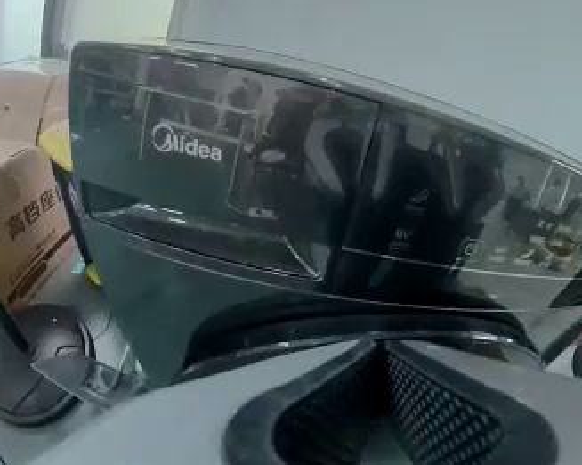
(1) Tell me how far into the scene the point at x=198, y=179 sits, measured from the camera. Report lengths in inches.
Solution: 6.3
(2) How far is the point at x=404, y=193 from where the picture was taken? Report lengths in inches.
Solution: 5.5
(3) Compute the depth of the point at x=321, y=239 in camera coordinates. Report lengths in inches.
Solution: 6.5
(4) Camera-to-point at x=187, y=328 range? Report lengths in inches.
Solution: 9.8
(5) If I drew a straight line from the point at x=404, y=193 to the point at x=321, y=239, how long would it be? Report lengths in inches.
Solution: 2.3
(6) Estimate the distance that separates the point at x=187, y=328 and the point at x=193, y=141. Report lengths in inches.
Solution: 6.9
(7) Estimate the camera's range to the point at x=390, y=198. Report lengths in inches.
Solution: 5.6
